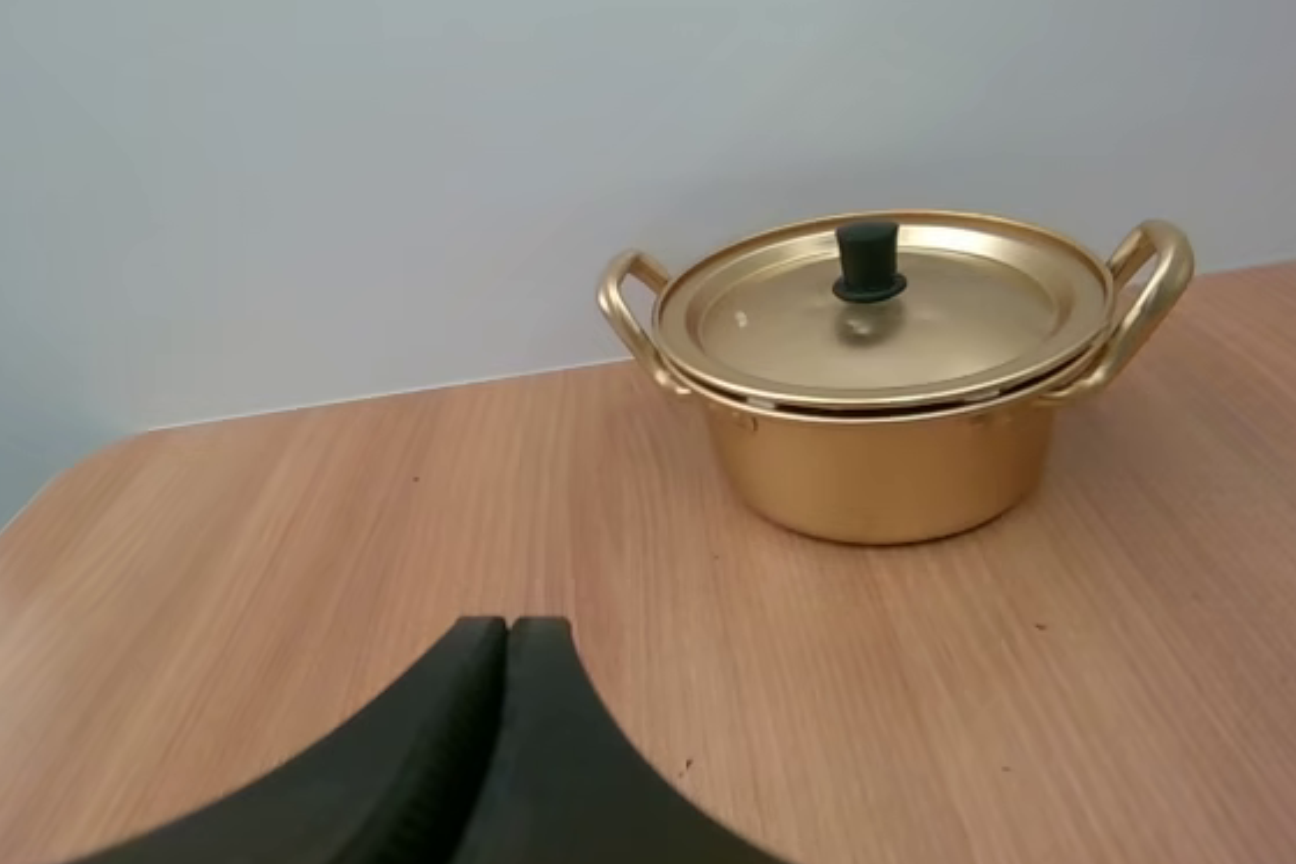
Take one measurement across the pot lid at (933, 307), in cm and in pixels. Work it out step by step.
True size ≈ 16.0 cm
Edge pixels: (656, 318), (1110, 301)
Size in the image = sqrt((1110 - 656)^2 + (318 - 301)^2) = 454 px
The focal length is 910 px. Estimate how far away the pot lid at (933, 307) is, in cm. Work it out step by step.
Distance from the camera = focal length * true size / size in the image = 910 * 16.0 / 454 = 32.1 cm
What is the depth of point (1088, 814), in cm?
22.9
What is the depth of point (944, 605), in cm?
30.0
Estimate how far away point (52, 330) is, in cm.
49.1
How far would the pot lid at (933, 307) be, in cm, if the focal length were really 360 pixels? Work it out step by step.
Distance from the camera = focal length * true size / size in the image = 360 * 16.0 / 454 = 12.7 cm
